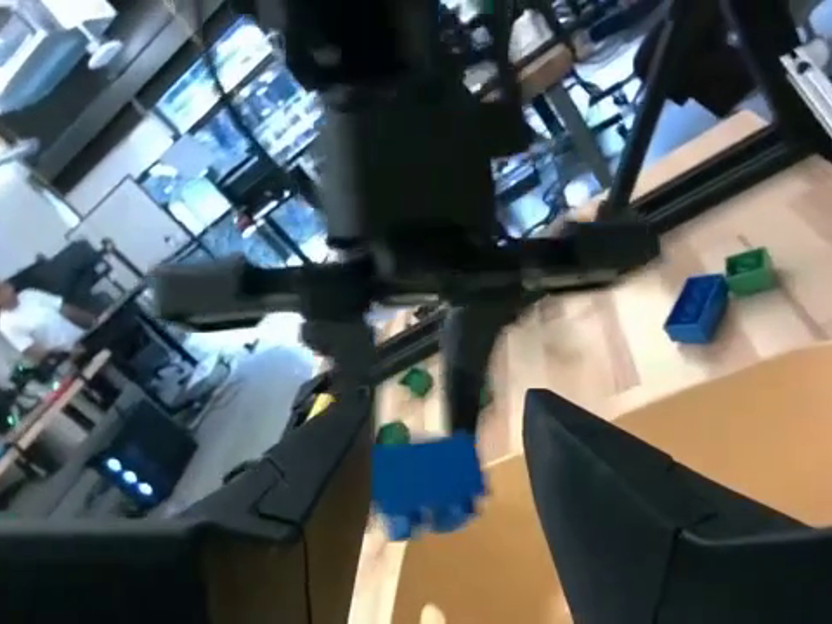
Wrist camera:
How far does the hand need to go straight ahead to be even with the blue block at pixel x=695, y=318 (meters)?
Approx. 0.355 meters.

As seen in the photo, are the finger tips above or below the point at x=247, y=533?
The finger tips appear above the point at x=247, y=533 in the photo.

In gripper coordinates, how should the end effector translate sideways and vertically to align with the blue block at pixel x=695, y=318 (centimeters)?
You'd move 24.1 centimeters right and 10.9 centimeters down.

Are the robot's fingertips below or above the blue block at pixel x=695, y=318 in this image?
The robot's fingertips appear below the blue block at pixel x=695, y=318 in the image.

